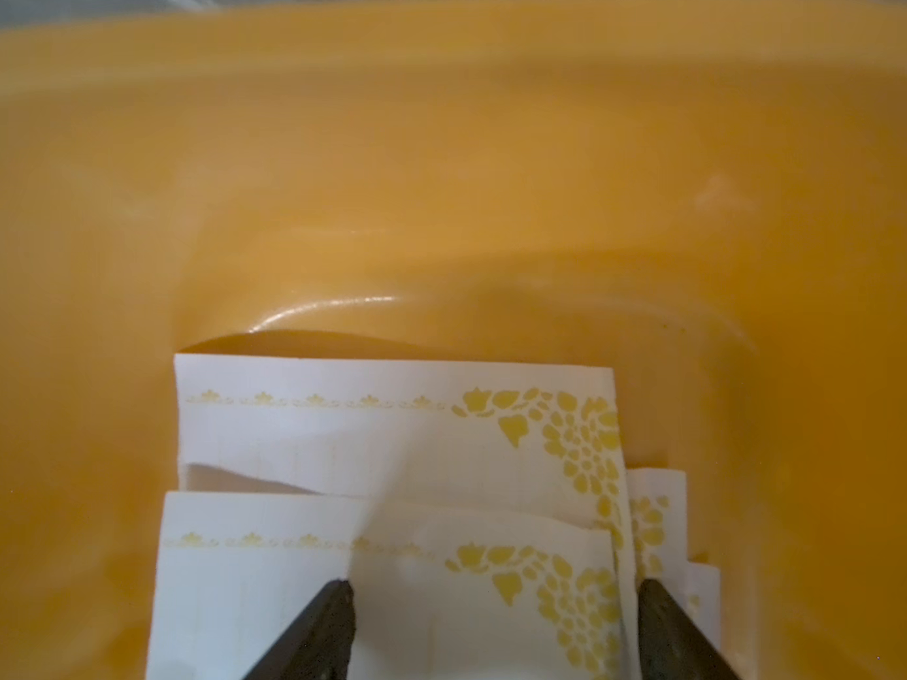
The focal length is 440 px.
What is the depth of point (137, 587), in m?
0.09
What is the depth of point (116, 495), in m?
0.09
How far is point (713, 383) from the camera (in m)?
0.09
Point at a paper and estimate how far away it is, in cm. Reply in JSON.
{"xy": [488, 611], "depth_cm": 9.4}
